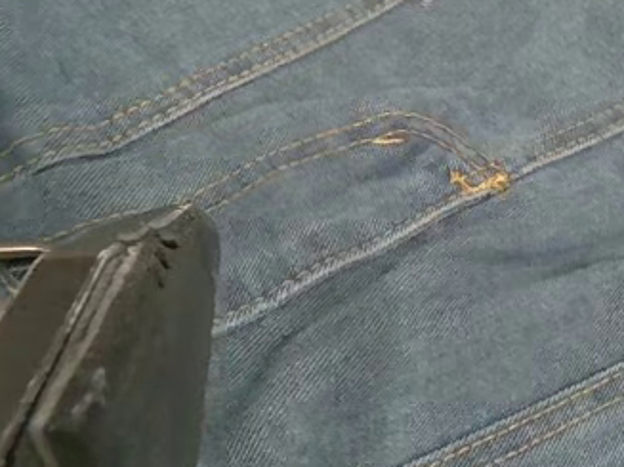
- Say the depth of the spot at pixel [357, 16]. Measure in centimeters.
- 26.2 cm
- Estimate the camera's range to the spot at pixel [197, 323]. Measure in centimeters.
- 9.5 cm
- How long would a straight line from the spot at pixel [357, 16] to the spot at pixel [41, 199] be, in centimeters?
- 12.3 cm
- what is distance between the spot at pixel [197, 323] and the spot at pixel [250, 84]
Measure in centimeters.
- 15.6 cm
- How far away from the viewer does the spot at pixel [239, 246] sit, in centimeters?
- 20.5 cm
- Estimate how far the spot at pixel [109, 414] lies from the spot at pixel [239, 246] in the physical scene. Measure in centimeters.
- 13.8 cm
